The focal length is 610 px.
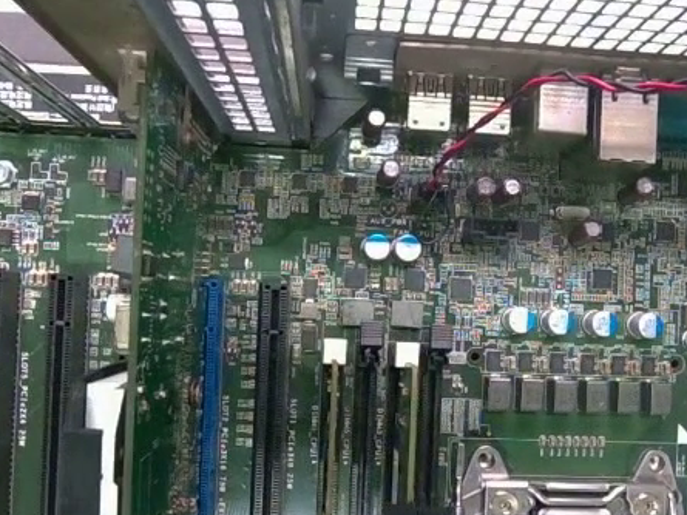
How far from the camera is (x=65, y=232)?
19.0 centimetres

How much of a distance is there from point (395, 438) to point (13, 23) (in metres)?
0.14

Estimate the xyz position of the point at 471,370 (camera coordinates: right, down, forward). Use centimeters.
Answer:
(4.0, 3.6, 18.9)

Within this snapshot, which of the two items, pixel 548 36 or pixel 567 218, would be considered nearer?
pixel 548 36

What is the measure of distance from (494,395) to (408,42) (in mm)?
103

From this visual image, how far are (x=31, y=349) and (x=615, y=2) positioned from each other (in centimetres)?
18.3

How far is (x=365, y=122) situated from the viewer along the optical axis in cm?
18.8

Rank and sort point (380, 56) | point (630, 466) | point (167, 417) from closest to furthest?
point (167, 417) < point (380, 56) < point (630, 466)

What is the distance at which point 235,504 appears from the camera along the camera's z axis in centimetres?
18.5

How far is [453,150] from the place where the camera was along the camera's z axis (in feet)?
0.54

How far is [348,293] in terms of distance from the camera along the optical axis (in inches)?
7.51

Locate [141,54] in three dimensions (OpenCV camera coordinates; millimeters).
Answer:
(-40, -40, 125)

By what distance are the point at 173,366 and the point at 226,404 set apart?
1.87 inches

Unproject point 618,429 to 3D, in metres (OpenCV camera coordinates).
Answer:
(0.088, 0.055, 0.188)

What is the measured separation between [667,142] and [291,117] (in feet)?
0.40

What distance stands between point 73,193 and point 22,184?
1.5 cm

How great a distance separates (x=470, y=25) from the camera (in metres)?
0.15

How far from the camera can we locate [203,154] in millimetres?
166

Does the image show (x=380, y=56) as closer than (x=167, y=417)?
No

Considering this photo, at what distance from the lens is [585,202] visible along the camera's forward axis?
194 millimetres

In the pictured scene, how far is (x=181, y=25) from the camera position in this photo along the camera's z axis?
0.369 feet

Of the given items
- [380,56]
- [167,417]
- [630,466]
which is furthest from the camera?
[630,466]
